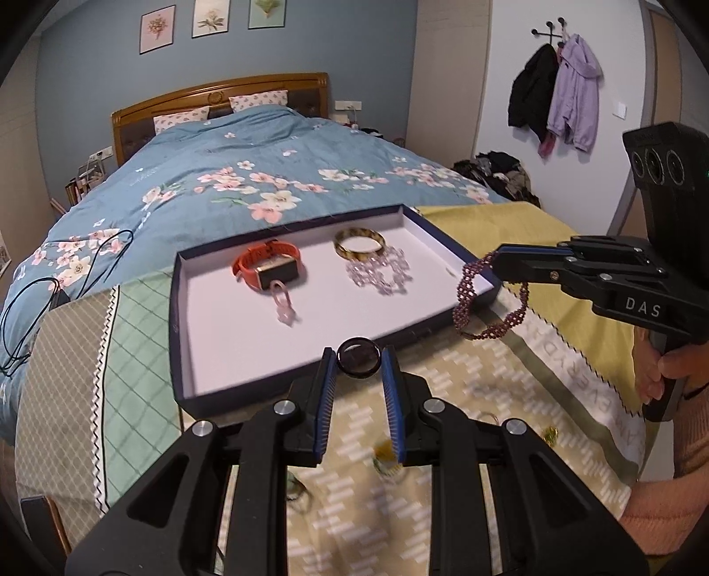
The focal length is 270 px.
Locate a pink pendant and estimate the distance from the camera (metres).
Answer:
[283,305], 0.240 metres

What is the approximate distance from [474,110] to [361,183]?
5.229 ft

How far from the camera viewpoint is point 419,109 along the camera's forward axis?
7.003 feet

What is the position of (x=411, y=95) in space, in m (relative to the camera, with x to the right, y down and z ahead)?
(0.520, -1.841, 2.137)

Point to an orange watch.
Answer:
[268, 265]

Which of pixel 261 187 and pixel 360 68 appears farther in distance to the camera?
pixel 360 68

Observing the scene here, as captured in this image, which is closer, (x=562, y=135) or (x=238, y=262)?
(x=238, y=262)

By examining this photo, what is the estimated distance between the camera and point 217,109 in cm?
149.2

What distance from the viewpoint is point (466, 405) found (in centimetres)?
17.6

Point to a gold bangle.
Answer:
[359,241]

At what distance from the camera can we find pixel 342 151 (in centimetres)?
105.7

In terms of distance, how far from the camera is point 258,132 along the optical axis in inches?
53.17

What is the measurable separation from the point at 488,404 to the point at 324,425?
15.5cm

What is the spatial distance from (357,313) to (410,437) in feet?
0.573

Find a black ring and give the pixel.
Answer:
(358,356)

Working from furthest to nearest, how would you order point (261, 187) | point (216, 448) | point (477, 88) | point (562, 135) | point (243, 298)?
point (477, 88) > point (562, 135) > point (261, 187) > point (243, 298) > point (216, 448)

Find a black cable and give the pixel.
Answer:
(26, 292)

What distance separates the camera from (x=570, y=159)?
1.097 m

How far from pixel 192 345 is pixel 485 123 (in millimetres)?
2141

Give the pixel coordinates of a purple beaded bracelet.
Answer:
[469, 292]

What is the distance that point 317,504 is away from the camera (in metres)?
0.120

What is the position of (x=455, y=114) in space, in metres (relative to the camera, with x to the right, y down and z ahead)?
(0.789, -1.379, 1.781)

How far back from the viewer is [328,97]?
1.908 m
